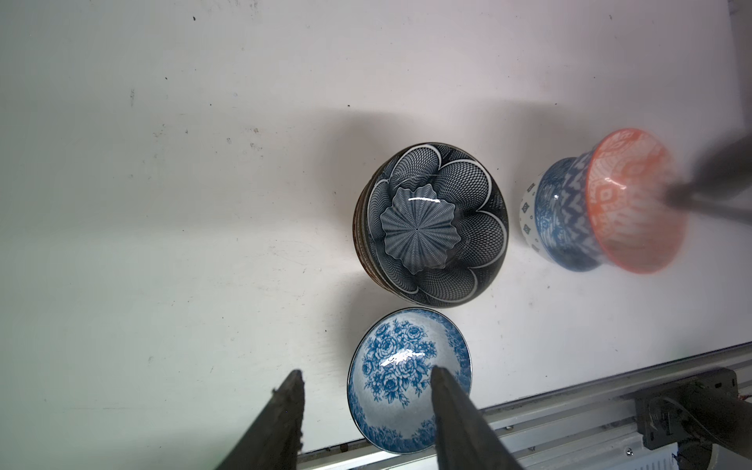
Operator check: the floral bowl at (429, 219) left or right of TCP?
right
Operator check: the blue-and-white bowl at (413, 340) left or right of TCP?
right
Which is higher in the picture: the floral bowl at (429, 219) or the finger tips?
the floral bowl at (429, 219)
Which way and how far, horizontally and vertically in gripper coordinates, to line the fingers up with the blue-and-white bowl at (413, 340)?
right: 4.5 cm / down: 13.6 cm
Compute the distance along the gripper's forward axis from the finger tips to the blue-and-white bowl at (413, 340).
~14.0 cm
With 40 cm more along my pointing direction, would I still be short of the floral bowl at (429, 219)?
no
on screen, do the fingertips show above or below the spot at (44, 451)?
above
